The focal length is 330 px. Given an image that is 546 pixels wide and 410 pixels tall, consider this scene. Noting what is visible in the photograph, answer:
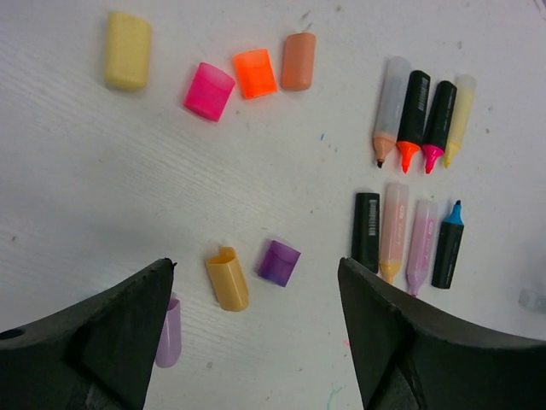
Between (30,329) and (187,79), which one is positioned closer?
(30,329)

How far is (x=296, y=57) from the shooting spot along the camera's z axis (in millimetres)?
246

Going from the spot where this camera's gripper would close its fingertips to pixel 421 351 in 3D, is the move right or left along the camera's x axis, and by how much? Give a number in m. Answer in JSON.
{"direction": "right", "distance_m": 0.039}

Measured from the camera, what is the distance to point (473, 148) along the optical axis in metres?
0.39

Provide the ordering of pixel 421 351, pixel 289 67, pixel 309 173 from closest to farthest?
pixel 421 351 < pixel 289 67 < pixel 309 173

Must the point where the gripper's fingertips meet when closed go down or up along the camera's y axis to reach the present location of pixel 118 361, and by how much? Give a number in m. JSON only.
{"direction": "down", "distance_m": 0.018}

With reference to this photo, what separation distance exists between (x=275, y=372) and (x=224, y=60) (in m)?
0.25

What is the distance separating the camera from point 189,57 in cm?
22.3

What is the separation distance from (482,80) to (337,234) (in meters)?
0.27

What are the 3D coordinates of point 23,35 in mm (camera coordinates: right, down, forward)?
(-139, -94, 180)

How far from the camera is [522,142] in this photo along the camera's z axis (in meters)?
0.44

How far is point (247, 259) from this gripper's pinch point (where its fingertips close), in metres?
0.11

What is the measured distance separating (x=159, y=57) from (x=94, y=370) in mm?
195

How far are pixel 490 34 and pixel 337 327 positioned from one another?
37.7cm

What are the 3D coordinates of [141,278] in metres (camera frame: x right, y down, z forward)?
(-0.046, 0.024, 0.111)

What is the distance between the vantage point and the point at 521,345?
0.149 ft

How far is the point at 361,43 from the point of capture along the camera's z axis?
0.963 ft

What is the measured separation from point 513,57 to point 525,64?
0.03 meters

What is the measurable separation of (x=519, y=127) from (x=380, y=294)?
1.501 ft

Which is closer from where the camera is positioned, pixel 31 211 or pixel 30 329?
pixel 30 329

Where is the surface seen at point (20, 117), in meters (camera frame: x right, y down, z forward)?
(-0.143, -0.050, 0.182)

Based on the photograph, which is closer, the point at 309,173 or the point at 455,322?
the point at 455,322

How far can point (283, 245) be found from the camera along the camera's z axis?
259 mm

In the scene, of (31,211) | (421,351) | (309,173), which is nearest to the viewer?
(421,351)

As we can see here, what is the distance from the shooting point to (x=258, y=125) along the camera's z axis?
0.25 m

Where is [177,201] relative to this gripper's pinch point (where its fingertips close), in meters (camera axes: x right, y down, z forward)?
(-0.061, -0.029, 0.079)

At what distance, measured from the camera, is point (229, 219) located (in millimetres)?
247
